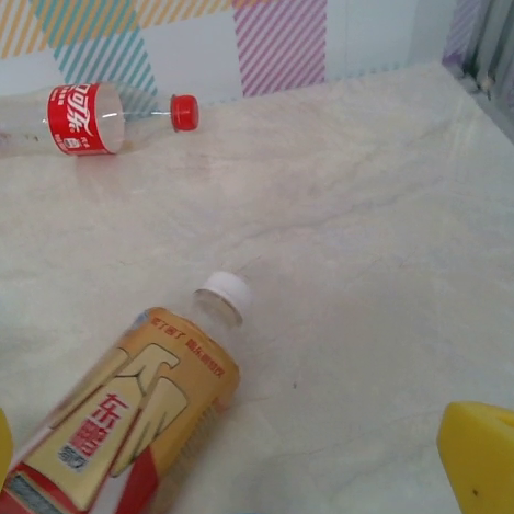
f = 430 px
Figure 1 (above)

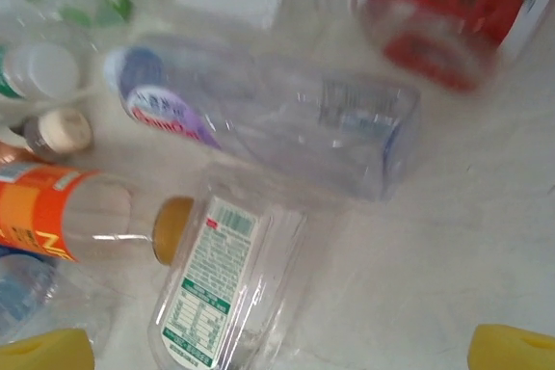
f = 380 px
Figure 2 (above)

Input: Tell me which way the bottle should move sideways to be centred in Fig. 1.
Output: right
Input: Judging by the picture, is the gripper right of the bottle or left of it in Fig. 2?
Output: right
